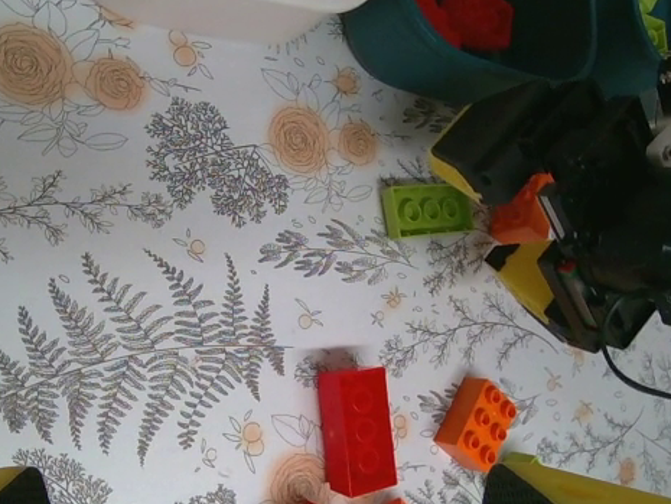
Can you tell me whether the orange lego near (482, 413) or the red lego near (354, 396) is farther from the gripper's fingertips? orange lego
Between the orange brick near (520, 223) and the green brick near (420, 208), which sits farther from the robot's fingertips? orange brick
